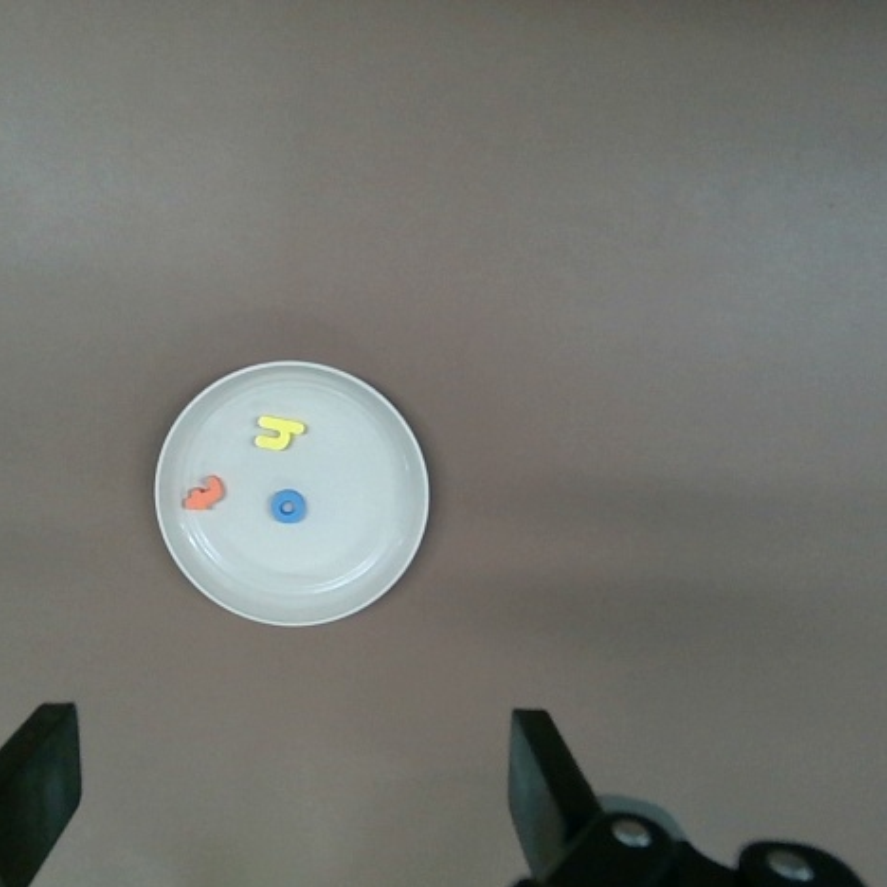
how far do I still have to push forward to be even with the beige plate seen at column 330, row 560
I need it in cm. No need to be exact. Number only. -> 39
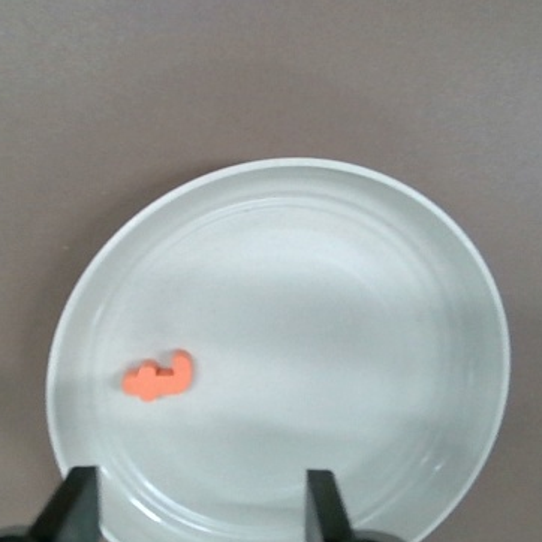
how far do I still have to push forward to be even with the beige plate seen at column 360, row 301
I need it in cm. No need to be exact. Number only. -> 10
